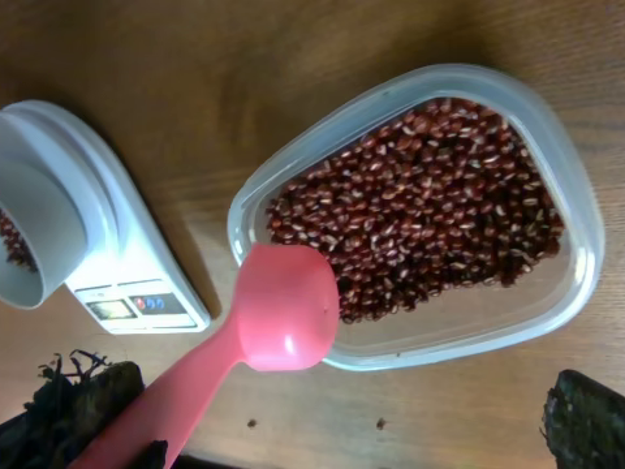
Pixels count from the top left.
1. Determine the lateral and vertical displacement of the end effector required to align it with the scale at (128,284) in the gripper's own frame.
left by 19.9 centimeters, then down by 12.4 centimeters
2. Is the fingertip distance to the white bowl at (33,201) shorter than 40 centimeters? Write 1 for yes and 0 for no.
1
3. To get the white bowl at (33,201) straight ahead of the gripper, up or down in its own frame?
down
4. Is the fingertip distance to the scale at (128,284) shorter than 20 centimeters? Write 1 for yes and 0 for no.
0
